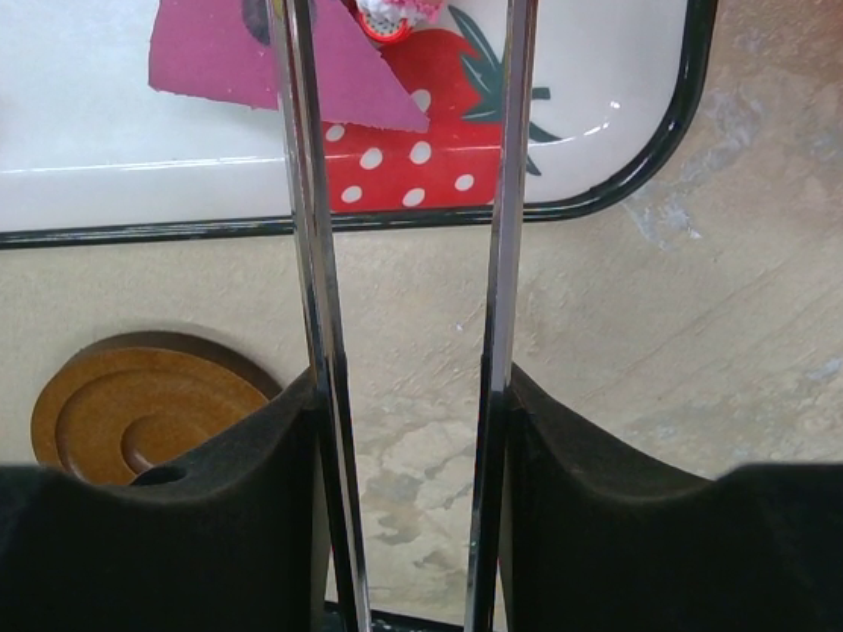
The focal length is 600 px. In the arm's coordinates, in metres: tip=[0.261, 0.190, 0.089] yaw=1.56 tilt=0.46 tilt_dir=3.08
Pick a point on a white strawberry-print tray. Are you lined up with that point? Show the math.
White strawberry-print tray: pixel (59, 147)
Where the gripper would land: (408, 253)
Gap right in the image ≈ -0.114 m
Gap up in the image ≈ 0.042 m
Image right, in the arm's axes = (cos(yaw), sin(yaw)) = (cos(1.56), sin(1.56)) = (0.011, 1.000)
Image up, in the arm's axes = (-sin(yaw), cos(yaw)) = (-1.000, 0.011)
Move = gap right × image right + gap up × image up = -0.114 × (0.011, 1.000) + 0.042 × (-1.000, 0.011) = (-0.043, -0.114) m
New position = tip + move = (0.261, 0.190) + (-0.043, -0.114) = (0.218, 0.076) m
Distance to move = √((-0.043)² + (-0.114)²) = 0.122 m
Lined up (within 0.02 m)? 0.122 ≥ 0.02, so no
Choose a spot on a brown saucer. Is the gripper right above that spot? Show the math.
Brown saucer: pixel (140, 397)
Where the gripper would land: (408, 253)
Gap right in the image ≈ -0.107 m
Gap up in the image ≈ -0.056 m
Image right, in the arm's axes = (cos(yaw), sin(yaw)) = (cos(1.56), sin(1.56)) = (0.011, 1.000)
Image up, in the arm's axes = (-sin(yaw), cos(yaw)) = (-1.000, 0.011)
Move = gap right × image right + gap up × image up = -0.107 × (0.011, 1.000) + (-0.056) × (-1.000, 0.011) = (0.055, -0.108) m
New position = tip + move = (0.261, 0.190) + (0.055, -0.108) = (0.316, 0.082) m
Distance to move = √(0.055² + (-0.108)²) = 0.121 m
Lined up (within 0.02 m)? 0.121 ≥ 0.02, so no
